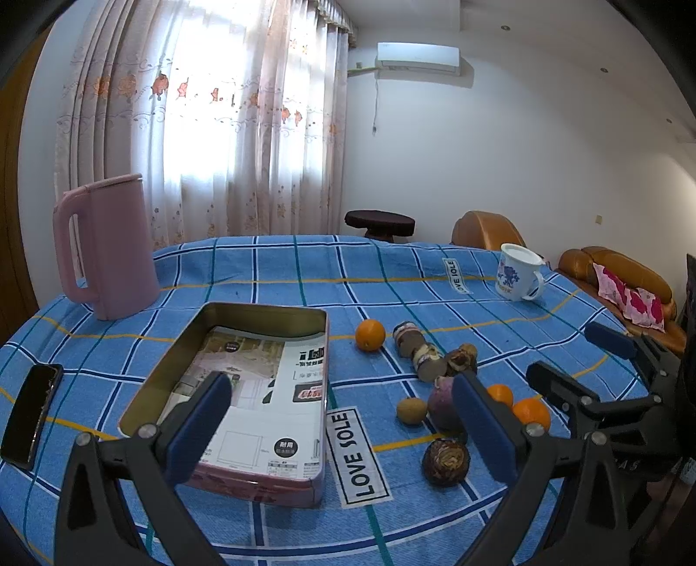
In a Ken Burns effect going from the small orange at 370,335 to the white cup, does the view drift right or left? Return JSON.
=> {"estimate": "right"}
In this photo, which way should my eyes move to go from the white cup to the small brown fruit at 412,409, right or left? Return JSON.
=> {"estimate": "left"}
